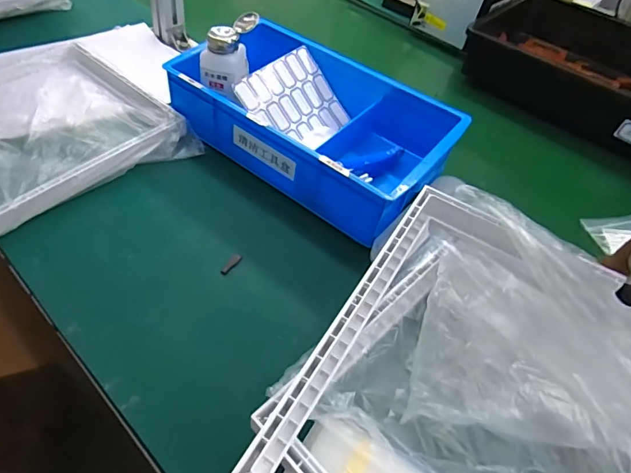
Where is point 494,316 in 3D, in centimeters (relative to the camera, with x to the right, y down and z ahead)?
(16.1, 7.3, 41.8)

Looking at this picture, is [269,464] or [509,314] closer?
[269,464]

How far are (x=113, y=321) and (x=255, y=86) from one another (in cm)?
33.9

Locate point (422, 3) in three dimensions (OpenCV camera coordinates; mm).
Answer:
(194, -429, 833)

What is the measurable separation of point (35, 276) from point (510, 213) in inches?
18.52

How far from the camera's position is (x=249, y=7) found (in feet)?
5.257

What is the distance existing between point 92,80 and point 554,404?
683 millimetres

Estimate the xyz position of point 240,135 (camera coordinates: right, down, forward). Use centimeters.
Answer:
(-9.5, -12.6, 54.1)

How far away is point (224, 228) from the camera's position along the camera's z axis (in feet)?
1.653

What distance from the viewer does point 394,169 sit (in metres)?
0.587

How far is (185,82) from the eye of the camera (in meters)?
0.536

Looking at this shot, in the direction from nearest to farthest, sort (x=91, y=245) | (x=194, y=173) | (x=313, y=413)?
(x=313, y=413) < (x=91, y=245) < (x=194, y=173)

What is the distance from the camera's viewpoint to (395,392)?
37.8 cm

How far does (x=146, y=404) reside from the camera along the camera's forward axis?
0.372 metres

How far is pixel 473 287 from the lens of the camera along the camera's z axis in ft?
1.375

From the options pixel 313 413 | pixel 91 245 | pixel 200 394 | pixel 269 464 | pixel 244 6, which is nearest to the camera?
pixel 269 464

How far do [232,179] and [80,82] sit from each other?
0.293 m

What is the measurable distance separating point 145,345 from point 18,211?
0.707ft

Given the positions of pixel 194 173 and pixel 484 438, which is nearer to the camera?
pixel 484 438

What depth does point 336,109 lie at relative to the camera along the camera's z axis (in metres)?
0.639

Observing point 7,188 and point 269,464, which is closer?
point 269,464

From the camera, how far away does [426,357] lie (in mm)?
359

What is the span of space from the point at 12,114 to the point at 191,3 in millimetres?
1188
